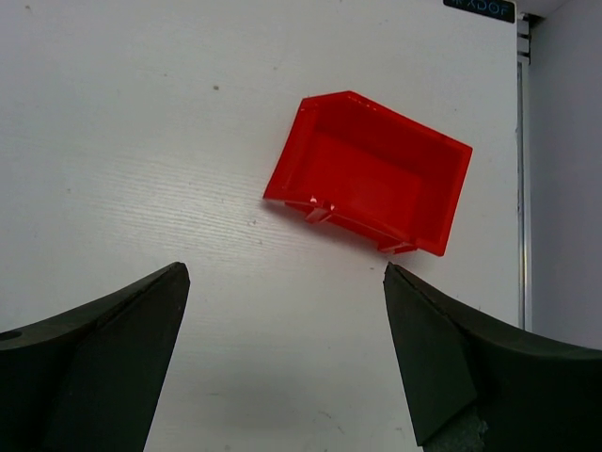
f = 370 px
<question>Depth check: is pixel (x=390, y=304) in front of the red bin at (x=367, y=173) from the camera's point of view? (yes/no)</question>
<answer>yes</answer>
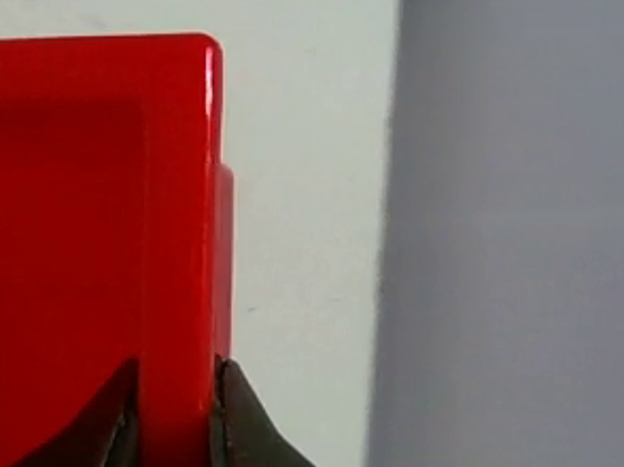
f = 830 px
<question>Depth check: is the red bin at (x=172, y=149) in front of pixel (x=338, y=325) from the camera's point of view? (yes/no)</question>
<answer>yes</answer>
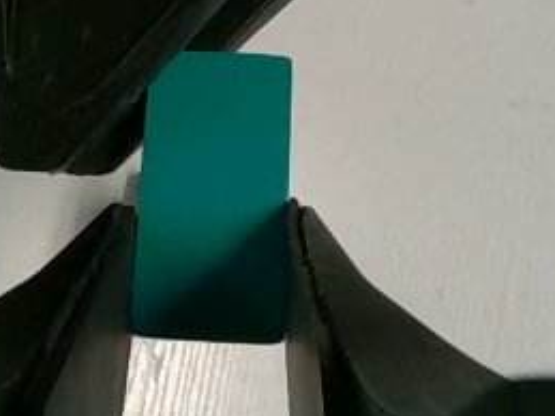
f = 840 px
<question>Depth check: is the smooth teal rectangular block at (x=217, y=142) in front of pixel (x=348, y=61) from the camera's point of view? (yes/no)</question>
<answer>yes</answer>
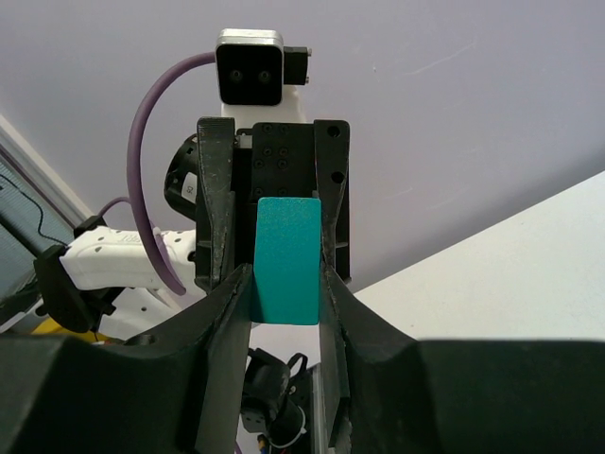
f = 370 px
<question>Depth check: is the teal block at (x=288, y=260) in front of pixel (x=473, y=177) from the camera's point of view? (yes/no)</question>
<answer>yes</answer>
